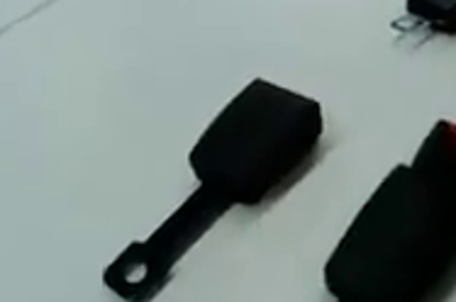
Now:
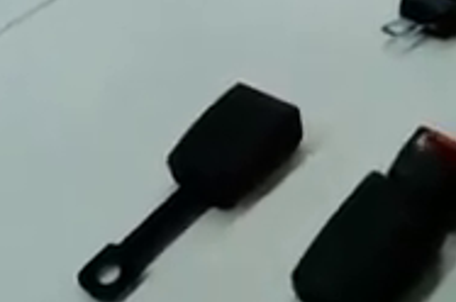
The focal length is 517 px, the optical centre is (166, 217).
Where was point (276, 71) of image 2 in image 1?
[289, 68]
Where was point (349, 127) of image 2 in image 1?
[368, 122]
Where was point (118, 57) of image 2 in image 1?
[126, 55]
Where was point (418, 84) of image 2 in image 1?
[429, 78]
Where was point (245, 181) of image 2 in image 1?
[268, 176]
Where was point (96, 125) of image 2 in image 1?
[109, 124]
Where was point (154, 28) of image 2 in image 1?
[161, 26]
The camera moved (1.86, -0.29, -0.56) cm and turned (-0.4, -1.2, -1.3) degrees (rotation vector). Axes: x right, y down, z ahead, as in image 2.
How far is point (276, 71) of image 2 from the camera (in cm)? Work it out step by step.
Match in image 1: (289, 68)
Lens distortion: too large to triangulate
Estimated depth ≈ 35.3 cm
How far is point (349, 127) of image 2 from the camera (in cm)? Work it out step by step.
Match in image 1: (368, 122)
Lens distortion: too large to triangulate
Estimated depth ≈ 30.5 cm
